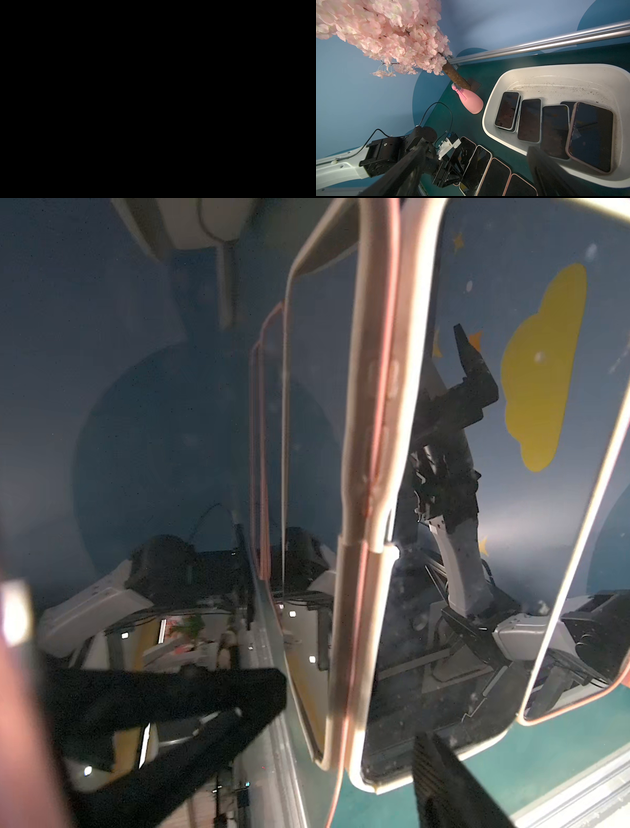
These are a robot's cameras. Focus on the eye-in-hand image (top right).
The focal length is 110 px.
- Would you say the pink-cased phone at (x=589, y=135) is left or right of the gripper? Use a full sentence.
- The side of the gripper that the pink-cased phone at (x=589, y=135) is on is the right.
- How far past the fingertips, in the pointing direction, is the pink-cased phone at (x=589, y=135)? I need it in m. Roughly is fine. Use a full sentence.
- The remaining forward travel before the fingers are even with the pink-cased phone at (x=589, y=135) is 0.14 m.
